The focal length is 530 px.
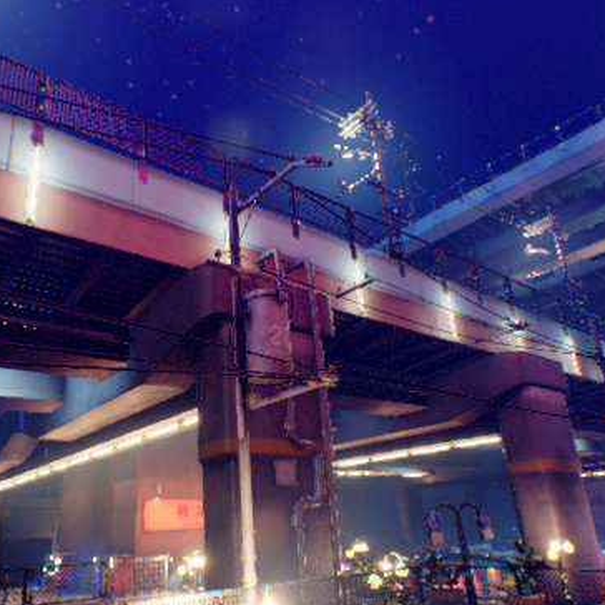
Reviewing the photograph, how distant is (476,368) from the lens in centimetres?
2242

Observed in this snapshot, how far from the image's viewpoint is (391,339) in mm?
20456

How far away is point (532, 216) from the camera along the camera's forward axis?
1712 inches

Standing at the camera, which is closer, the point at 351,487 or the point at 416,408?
the point at 416,408

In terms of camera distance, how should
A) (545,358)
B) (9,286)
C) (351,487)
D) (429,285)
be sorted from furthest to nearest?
1. (351,487)
2. (545,358)
3. (429,285)
4. (9,286)

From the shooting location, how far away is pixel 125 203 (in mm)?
12458

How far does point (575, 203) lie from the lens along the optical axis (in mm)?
41394

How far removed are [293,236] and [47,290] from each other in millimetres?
7108

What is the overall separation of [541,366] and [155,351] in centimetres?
1622

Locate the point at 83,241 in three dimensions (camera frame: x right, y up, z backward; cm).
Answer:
(-485, 132, -1144)

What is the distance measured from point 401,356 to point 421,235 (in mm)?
26436

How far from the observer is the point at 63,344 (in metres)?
13.7

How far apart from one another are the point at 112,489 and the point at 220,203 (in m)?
21.5

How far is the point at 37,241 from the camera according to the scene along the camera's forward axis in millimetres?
11212

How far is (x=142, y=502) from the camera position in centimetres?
2652

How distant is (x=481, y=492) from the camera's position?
71.2 meters

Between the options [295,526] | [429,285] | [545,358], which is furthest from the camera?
[545,358]

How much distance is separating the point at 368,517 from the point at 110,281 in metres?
67.0

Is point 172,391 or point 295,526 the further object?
point 172,391

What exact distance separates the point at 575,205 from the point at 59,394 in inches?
1493

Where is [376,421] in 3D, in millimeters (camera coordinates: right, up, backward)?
(3439, -5760, -25548)

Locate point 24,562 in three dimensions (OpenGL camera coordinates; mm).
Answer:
(-25545, -23871, -44700)

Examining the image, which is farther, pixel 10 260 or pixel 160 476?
pixel 160 476
